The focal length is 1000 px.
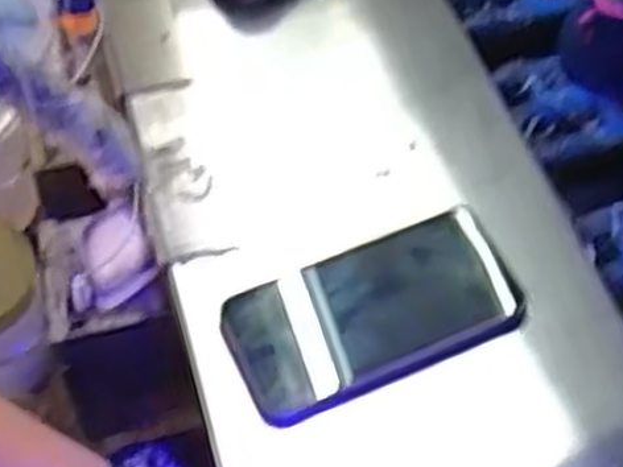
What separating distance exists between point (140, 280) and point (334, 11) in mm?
248

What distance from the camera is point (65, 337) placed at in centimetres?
63.5

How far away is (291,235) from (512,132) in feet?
0.526

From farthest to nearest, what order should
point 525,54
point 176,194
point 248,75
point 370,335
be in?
point 525,54, point 248,75, point 176,194, point 370,335

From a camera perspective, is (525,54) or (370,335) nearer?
(370,335)

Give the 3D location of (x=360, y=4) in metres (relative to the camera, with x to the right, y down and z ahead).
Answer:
(0.036, -0.169, 0.726)

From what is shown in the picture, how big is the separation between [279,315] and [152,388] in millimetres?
128

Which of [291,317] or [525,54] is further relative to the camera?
[525,54]

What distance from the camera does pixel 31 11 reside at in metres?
0.899

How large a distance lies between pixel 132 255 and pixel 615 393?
298 mm

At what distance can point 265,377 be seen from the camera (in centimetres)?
54.4

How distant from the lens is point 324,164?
63.4 cm

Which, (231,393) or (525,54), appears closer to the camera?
(231,393)

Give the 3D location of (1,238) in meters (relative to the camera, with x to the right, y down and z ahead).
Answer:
(-0.191, 0.002, 0.630)

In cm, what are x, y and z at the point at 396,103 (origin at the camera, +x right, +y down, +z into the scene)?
(5.7, -8.7, 66.6)

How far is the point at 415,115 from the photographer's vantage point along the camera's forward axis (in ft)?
2.161

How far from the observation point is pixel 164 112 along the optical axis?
0.671m

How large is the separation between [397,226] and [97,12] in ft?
0.872

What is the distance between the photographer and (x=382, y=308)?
0.569 m

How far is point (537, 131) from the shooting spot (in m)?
0.721

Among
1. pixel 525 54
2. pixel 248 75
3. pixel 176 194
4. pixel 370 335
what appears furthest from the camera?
pixel 525 54

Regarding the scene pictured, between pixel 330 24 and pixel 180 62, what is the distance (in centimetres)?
11.4

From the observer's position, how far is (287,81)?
2.231 ft
